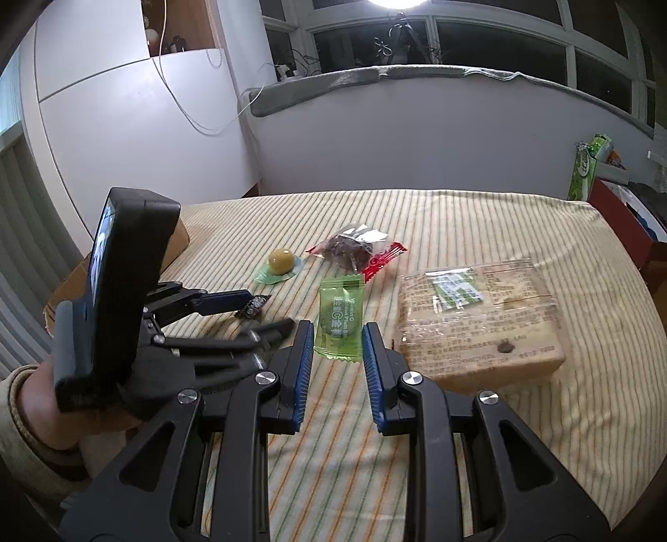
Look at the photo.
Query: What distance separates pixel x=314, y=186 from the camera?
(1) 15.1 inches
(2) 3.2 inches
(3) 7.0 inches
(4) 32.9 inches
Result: 4
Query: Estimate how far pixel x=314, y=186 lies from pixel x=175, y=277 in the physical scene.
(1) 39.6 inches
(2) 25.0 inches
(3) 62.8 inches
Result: 2
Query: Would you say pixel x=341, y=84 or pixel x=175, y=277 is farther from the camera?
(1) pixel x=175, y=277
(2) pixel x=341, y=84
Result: 2
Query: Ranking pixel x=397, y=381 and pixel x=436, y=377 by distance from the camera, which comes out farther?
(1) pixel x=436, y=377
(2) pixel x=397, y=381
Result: 1
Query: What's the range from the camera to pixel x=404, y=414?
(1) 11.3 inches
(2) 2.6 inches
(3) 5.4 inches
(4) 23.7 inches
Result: 2
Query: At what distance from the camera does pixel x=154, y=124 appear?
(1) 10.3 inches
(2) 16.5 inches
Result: 2
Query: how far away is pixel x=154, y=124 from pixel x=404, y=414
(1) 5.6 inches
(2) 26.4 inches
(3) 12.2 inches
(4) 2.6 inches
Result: 2
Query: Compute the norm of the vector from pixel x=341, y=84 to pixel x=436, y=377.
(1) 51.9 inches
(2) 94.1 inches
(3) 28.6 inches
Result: 3
